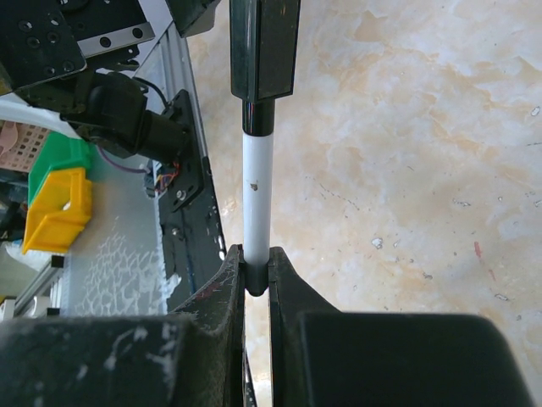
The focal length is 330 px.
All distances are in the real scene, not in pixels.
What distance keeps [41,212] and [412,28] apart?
2.686ft

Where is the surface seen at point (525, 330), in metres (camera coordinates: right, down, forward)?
(0.142, 0.069, 0.183)

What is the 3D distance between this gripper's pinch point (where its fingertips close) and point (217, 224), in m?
0.255

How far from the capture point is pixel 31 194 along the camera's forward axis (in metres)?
0.780

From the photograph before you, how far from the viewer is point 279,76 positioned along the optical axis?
0.082 metres

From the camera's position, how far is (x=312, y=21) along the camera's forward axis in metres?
0.363

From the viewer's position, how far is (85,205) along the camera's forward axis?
26.83 inches

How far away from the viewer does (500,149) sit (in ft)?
0.692

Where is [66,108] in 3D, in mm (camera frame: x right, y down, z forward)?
(-203, -97, 326)

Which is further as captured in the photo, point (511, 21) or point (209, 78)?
point (209, 78)

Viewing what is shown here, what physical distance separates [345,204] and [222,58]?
1.055ft

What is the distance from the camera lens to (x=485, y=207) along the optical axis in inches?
8.25

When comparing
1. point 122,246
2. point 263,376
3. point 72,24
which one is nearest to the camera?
point 263,376

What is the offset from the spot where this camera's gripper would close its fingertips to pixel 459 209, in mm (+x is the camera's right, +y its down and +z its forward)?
(130, -18, 71)

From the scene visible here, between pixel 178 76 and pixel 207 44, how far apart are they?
0.261 feet

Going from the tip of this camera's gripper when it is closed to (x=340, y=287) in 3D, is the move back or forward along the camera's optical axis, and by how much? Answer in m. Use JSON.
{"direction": "forward", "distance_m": 0.119}

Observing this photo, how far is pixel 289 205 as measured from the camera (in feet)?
1.070

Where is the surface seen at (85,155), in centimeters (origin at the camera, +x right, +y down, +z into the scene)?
(-42.4, -11.6, 75.2)

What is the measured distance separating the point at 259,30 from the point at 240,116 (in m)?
0.351

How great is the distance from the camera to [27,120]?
382mm

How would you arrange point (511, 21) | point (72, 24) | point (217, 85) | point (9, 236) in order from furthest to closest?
1. point (9, 236)
2. point (217, 85)
3. point (511, 21)
4. point (72, 24)

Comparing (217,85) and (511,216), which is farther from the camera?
(217,85)

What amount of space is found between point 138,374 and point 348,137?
288 mm

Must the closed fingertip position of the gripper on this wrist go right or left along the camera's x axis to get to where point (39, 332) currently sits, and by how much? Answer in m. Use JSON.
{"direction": "left", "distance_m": 0.019}

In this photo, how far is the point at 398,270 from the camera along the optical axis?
0.783 feet

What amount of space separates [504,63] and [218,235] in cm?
30.4
